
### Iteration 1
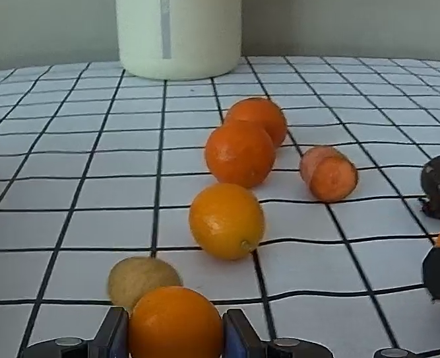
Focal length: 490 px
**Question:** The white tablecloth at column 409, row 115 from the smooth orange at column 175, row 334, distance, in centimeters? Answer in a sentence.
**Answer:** Measured point to point, the white tablecloth at column 409, row 115 and the smooth orange at column 175, row 334 are 35 cm apart.

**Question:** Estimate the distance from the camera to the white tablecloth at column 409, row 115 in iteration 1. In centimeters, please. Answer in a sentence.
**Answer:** The depth of the white tablecloth at column 409, row 115 in iteration 1 is 41 cm.


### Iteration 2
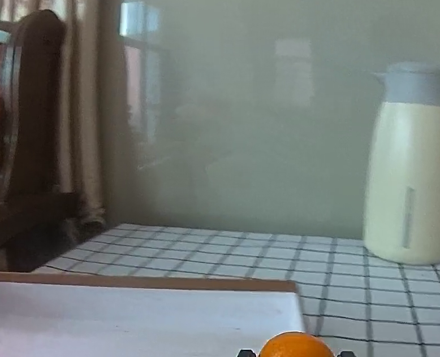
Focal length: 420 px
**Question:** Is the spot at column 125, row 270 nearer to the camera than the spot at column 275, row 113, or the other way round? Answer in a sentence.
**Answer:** Looking at the spot at column 275, row 113 and the spot at column 125, row 270, what sits nearer the lens is the spot at column 125, row 270.

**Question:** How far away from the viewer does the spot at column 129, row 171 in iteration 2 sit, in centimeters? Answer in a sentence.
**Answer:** In camera coordinates, the spot at column 129, row 171 in iteration 2 has a depth of 79 cm.


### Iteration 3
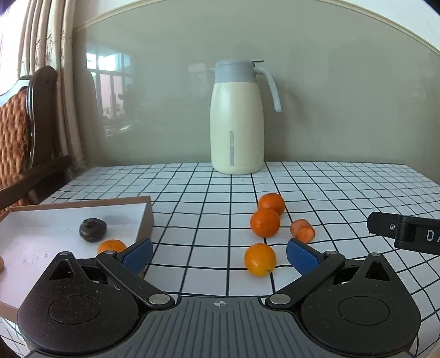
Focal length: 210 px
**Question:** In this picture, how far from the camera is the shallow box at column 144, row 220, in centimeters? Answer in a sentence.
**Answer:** From where the picture was taken, the shallow box at column 144, row 220 is about 25 cm away.

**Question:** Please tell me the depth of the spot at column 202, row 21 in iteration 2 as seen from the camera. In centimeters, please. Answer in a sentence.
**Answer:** The distance from the camera to the spot at column 202, row 21 in iteration 2 is 72 cm.


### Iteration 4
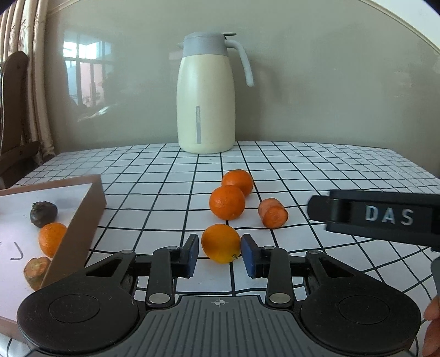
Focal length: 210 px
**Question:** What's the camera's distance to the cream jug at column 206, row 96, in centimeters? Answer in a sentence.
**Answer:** The picture puts the cream jug at column 206, row 96 at a depth of 39 cm.

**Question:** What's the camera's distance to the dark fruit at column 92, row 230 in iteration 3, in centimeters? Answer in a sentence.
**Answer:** The distance from the camera to the dark fruit at column 92, row 230 in iteration 3 comes out to 25 cm.

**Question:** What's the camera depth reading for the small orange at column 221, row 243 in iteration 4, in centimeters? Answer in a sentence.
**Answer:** The scene depth at the small orange at column 221, row 243 in iteration 4 is 14 cm.


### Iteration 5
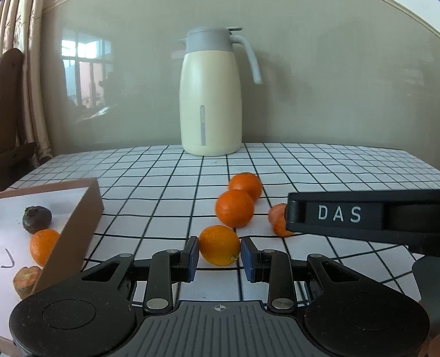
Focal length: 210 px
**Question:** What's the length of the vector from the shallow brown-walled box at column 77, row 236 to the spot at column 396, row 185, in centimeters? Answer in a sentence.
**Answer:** Going straight from the shallow brown-walled box at column 77, row 236 to the spot at column 396, row 185 covers 49 cm.

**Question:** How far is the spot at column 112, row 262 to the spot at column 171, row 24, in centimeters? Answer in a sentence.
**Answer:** Measured in 3D, the distance from the spot at column 112, row 262 to the spot at column 171, row 24 is 58 cm.

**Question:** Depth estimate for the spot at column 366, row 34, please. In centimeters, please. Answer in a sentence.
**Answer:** The range from the camera to the spot at column 366, row 34 is 42 cm.


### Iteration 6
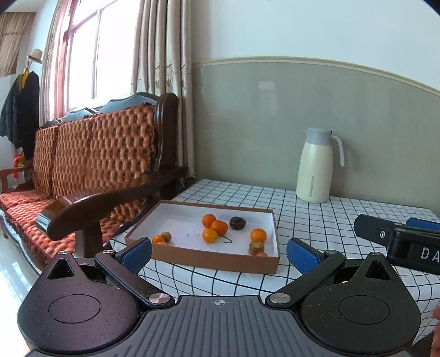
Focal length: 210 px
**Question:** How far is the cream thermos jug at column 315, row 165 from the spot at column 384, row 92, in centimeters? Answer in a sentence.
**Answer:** The cream thermos jug at column 315, row 165 and the spot at column 384, row 92 sit about 49 cm from each other.

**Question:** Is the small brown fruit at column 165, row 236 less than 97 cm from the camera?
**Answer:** yes

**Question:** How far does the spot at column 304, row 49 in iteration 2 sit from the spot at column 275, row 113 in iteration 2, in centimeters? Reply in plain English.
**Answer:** Straight-line distance, the spot at column 275, row 113 in iteration 2 to the spot at column 304, row 49 in iteration 2: 12 cm.

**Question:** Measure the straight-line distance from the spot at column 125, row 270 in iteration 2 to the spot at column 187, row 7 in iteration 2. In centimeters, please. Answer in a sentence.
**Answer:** distance from the spot at column 125, row 270 in iteration 2 to the spot at column 187, row 7 in iteration 2 is roughly 47 cm

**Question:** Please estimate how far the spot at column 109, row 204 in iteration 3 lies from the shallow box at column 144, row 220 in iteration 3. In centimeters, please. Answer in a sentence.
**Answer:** In the real scene, the spot at column 109, row 204 in iteration 3 and the shallow box at column 144, row 220 in iteration 3 are separated by 8 cm, point to point.

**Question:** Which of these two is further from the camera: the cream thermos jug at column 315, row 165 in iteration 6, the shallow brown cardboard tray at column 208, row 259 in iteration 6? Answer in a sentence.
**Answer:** From the camera's viewpoint, the farther of the cream thermos jug at column 315, row 165 in iteration 6 and the shallow brown cardboard tray at column 208, row 259 in iteration 6 is the cream thermos jug.

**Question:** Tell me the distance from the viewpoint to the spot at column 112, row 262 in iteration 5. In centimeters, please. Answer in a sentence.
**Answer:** The distance between the lens and the spot at column 112, row 262 in iteration 5 is 8 cm.

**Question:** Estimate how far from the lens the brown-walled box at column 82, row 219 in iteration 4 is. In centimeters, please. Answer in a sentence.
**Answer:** The picture puts the brown-walled box at column 82, row 219 in iteration 4 at a depth of 17 cm.

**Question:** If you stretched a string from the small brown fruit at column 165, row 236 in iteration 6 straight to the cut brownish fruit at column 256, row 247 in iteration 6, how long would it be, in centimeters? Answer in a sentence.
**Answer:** As the crow flies, the small brown fruit at column 165, row 236 in iteration 6 to the cut brownish fruit at column 256, row 247 in iteration 6 is 22 cm.

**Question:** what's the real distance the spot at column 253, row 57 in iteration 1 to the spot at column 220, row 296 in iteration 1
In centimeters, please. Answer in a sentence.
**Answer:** The distance of the spot at column 253, row 57 in iteration 1 from the spot at column 220, row 296 in iteration 1 is about 43 cm.

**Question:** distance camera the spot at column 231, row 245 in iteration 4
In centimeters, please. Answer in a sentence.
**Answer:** The estimated depth of the spot at column 231, row 245 in iteration 4 from the camera is 14 cm.

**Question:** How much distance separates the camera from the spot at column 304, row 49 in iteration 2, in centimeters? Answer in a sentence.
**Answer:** The spot at column 304, row 49 in iteration 2 has a depth from the camera of 67 cm.

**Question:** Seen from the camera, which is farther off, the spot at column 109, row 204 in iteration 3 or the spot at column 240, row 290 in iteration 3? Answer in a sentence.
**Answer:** Of the spot at column 109, row 204 in iteration 3 and the spot at column 240, row 290 in iteration 3, the camera is farther from the spot at column 109, row 204 in iteration 3.

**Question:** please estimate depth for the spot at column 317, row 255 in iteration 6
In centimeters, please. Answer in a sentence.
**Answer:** From where the picture was taken, the spot at column 317, row 255 in iteration 6 is about 10 cm away.

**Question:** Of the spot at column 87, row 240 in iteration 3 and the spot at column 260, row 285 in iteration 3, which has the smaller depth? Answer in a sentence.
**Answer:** The spot at column 87, row 240 in iteration 3 and the spot at column 260, row 285 in iteration 3 differ in depth, and the closer of them is the spot at column 260, row 285 in iteration 3.

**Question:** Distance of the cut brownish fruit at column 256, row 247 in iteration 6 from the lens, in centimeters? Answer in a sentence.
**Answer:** The cut brownish fruit at column 256, row 247 in iteration 6 sits 44 cm from the camera.

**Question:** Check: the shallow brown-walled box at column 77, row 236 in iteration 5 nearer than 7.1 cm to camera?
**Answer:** no

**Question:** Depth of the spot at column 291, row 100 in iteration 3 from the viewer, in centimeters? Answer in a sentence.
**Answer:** The spot at column 291, row 100 in iteration 3 appears at a camera distance of 53 cm.

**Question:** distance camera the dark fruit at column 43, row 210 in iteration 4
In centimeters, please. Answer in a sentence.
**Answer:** In camera coordinates, the dark fruit at column 43, row 210 in iteration 4 has a depth of 19 cm.

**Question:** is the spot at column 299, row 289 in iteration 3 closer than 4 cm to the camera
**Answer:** no

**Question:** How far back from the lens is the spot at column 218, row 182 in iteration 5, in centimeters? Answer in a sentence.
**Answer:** The depth of the spot at column 218, row 182 in iteration 5 is 32 cm.

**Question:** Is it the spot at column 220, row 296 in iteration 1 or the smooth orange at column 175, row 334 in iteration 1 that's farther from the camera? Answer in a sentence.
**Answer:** Of the spot at column 220, row 296 in iteration 1 and the smooth orange at column 175, row 334 in iteration 1, the camera is farther from the spot at column 220, row 296 in iteration 1.

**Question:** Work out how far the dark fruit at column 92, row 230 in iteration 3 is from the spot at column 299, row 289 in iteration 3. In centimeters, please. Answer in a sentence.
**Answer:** Taking depth into account, the dark fruit at column 92, row 230 in iteration 3 and the spot at column 299, row 289 in iteration 3 are 28 cm apart.

